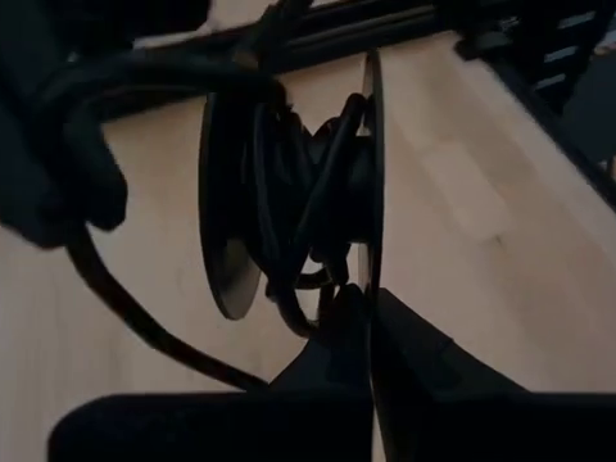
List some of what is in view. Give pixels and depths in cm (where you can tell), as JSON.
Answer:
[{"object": "thin black cord", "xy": [306, 194]}, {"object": "black two-disc spool", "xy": [227, 194], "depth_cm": 11.0}]

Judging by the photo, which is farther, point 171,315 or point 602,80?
point 602,80

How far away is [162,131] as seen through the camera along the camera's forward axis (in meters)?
0.413

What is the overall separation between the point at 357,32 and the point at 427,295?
0.300 m

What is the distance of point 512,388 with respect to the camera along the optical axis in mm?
61

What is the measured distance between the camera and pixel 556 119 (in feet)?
1.204

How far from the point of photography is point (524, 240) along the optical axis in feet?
1.004

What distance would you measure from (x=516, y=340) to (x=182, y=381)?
8.81 inches

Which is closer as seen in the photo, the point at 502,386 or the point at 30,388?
the point at 502,386

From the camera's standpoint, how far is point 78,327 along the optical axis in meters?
0.309

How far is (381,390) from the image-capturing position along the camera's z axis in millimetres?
87

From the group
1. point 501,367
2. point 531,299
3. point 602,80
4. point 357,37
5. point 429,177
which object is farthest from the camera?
point 602,80

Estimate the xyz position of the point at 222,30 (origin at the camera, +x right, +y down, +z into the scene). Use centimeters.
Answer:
(-9.2, -21.9, 45.8)

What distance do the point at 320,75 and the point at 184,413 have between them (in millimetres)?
439

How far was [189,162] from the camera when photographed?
387 millimetres

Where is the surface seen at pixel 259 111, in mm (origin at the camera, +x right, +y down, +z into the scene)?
(-12, -31, 110)

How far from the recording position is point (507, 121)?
37.4cm

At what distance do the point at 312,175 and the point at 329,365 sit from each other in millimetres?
57
